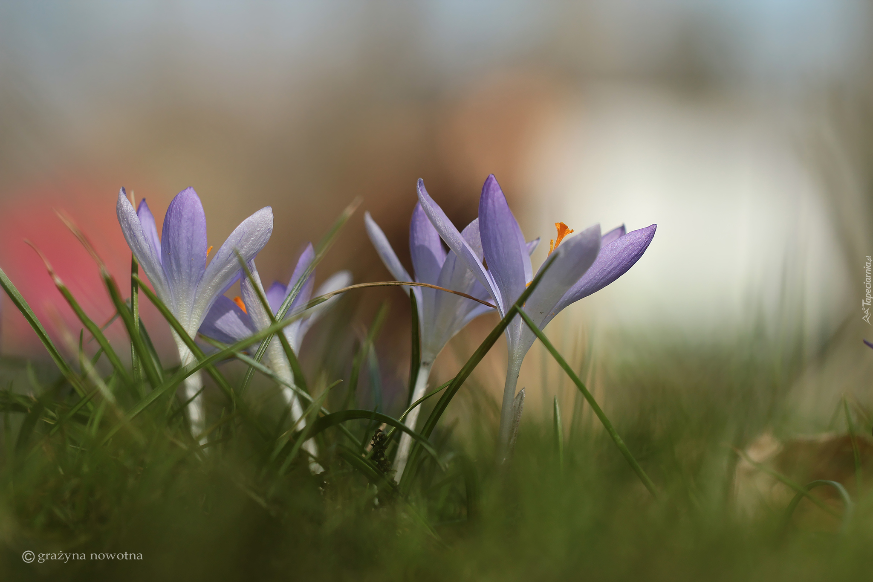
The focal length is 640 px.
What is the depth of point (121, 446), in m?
0.129
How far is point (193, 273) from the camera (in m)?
0.143
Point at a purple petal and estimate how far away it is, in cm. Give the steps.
Pixel: (183, 252)
Edges: (185, 189), (189, 331)
Size in the image = sqrt((189 - 185)^2 + (331 - 189)^2) = 142 px
Real size: about 3.1 cm
Depth = focal length * real size / size in the image = 640 * 3.1 / 142 = 14.0 cm
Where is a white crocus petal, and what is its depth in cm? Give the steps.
Pixel: (230, 262)
Edges: (192, 333), (270, 208)
Size in the image = sqrt((270 - 192)^2 + (333 - 208)^2) = 147 px
Real size: about 3.2 cm
Depth = focal length * real size / size in the image = 640 * 3.2 / 147 = 13.9 cm
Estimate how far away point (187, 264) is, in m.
0.141
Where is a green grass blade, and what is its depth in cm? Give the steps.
Pixel: (466, 373)
Edges: (400, 489), (555, 255)
Size in the image = sqrt((555 - 400)^2 + (489 - 255)^2) = 281 px
Real size: about 5.7 cm
Depth = focal length * real size / size in the image = 640 * 5.7 / 281 = 13.0 cm
